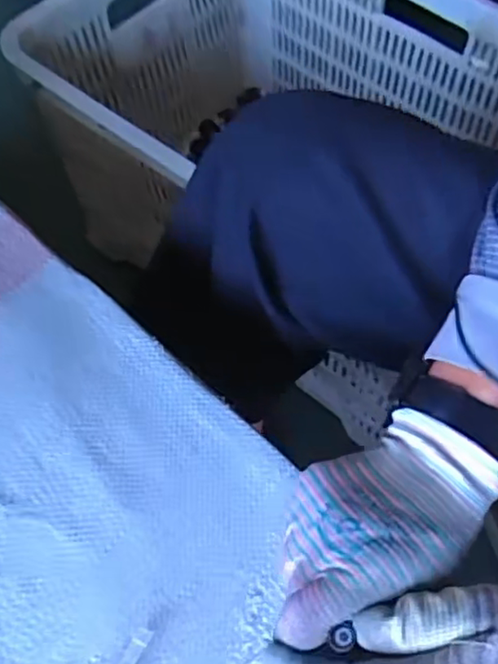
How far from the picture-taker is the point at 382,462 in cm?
32.1

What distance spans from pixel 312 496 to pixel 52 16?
691 millimetres

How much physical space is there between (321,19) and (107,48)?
0.321 m

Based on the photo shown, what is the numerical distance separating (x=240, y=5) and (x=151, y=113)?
227 mm

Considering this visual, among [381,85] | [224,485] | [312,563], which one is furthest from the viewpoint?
[381,85]

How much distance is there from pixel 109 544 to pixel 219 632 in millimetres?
79

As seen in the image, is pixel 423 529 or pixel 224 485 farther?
pixel 224 485

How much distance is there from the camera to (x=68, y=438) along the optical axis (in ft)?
1.292

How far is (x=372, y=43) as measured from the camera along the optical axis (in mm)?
935

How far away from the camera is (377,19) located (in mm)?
898

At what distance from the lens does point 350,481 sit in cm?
31.0

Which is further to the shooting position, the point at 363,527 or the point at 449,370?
the point at 449,370

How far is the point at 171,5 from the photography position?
0.948m

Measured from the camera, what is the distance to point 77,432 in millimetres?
395

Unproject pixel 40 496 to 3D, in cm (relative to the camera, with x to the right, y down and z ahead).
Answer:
(-11.8, 9.6, 37.4)

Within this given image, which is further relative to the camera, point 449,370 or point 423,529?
point 449,370

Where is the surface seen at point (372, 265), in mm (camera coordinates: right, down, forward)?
(83, -43, 421)

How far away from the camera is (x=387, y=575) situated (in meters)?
0.275

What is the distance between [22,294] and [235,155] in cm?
17.0

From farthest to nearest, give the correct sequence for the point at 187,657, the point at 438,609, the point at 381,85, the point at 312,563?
the point at 381,85
the point at 187,657
the point at 312,563
the point at 438,609

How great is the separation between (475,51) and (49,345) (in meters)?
0.663

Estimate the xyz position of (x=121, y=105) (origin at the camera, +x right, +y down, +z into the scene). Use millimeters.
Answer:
(-167, -303, 920)

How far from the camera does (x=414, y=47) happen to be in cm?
88.0
